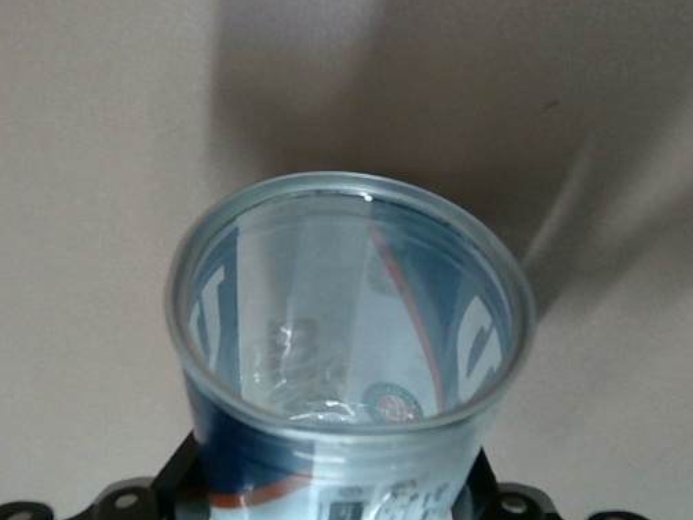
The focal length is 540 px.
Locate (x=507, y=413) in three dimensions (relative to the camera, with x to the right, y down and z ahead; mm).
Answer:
(57, 54, 186)

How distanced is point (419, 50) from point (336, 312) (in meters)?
0.075

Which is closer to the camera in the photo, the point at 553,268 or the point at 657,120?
the point at 657,120

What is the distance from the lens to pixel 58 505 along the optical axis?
32.8 cm

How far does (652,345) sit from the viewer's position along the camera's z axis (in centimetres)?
15.4

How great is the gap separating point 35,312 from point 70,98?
10.2 cm

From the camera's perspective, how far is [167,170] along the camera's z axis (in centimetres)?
15.5

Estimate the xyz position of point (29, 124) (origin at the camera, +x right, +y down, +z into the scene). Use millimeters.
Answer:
(-91, -39, 156)

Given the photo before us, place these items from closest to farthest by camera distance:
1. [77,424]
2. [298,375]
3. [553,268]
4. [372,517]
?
1. [372,517]
2. [553,268]
3. [298,375]
4. [77,424]

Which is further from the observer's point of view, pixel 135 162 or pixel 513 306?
pixel 135 162

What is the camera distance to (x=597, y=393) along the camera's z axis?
17.1 centimetres

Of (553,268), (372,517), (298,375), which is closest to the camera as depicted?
(372,517)

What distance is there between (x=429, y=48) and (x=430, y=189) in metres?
0.036

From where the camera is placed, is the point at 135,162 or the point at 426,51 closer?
the point at 426,51

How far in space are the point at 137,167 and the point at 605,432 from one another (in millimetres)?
176

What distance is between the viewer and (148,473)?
275 mm

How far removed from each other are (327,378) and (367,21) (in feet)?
0.350

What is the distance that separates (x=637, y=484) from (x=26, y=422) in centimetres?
28.0

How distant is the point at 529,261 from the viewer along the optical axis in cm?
14.6

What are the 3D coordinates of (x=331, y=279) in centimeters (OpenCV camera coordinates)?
(-0.4, 0.5, 15.0)

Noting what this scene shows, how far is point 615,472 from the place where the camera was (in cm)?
19.4

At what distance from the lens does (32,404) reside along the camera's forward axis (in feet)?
0.843

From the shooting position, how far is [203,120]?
0.143 meters
